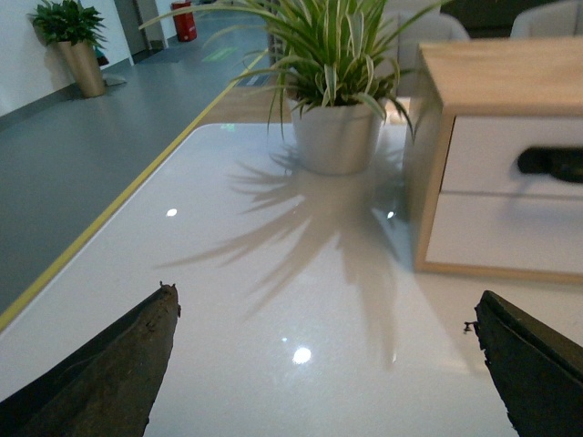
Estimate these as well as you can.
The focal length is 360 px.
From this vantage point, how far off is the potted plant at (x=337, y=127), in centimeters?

56.5cm

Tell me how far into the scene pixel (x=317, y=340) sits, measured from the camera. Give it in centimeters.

37.8cm

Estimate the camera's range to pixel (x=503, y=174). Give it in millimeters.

338mm

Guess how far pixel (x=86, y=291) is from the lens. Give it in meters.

0.456m

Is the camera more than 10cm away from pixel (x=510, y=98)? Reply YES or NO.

YES

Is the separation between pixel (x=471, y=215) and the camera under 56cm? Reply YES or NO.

YES

